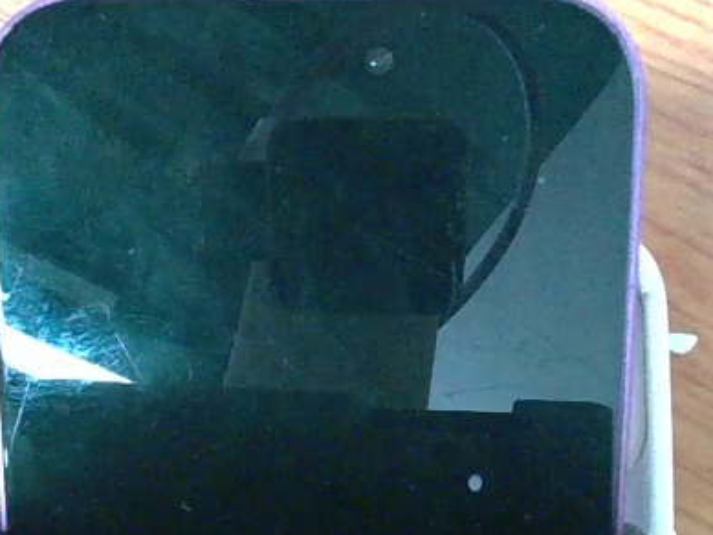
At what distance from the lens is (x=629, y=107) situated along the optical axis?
77 millimetres

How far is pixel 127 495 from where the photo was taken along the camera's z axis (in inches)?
3.02

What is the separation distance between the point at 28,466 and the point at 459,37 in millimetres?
66

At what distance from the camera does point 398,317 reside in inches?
3.01

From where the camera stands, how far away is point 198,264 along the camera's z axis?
7.6cm

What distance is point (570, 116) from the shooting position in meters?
0.076

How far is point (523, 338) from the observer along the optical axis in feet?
0.252

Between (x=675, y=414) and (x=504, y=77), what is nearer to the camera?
(x=504, y=77)

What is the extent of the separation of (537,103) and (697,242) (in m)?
0.064

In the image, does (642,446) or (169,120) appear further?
(642,446)

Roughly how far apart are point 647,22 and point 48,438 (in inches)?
4.92

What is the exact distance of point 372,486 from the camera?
0.077 meters

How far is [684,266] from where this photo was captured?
0.409ft

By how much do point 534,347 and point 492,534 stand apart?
0.069 feet

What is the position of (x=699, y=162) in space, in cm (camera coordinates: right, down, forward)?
(5.9, -1.8, 12.9)

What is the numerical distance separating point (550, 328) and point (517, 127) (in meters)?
0.021

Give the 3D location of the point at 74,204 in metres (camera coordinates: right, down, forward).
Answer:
(-0.030, -0.007, 0.076)

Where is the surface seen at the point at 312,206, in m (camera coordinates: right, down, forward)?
(-0.005, -0.006, 0.076)

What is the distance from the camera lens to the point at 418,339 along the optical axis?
3.02 inches

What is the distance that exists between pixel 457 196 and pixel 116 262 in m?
0.037
